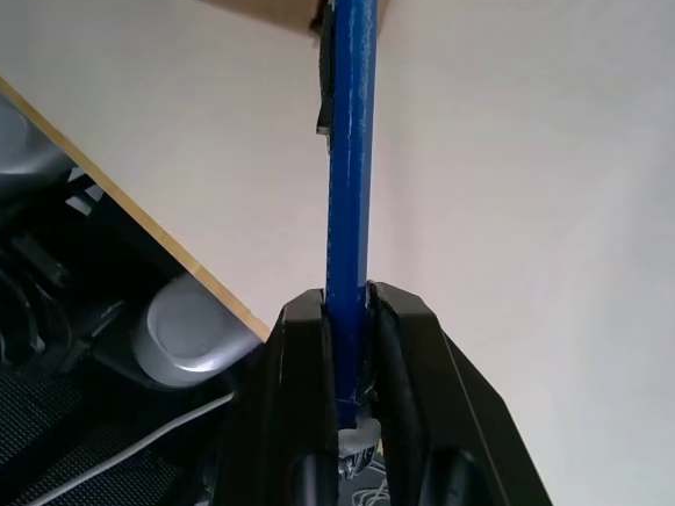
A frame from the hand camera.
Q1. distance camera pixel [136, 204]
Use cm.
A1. 22.7 centimetres

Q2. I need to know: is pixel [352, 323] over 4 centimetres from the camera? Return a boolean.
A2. true

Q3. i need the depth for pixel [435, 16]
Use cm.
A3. 16.5 centimetres

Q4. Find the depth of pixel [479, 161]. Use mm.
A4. 178 millimetres

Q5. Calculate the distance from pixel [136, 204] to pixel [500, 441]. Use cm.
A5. 21.2 centimetres

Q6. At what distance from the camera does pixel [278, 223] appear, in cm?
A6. 20.4 centimetres

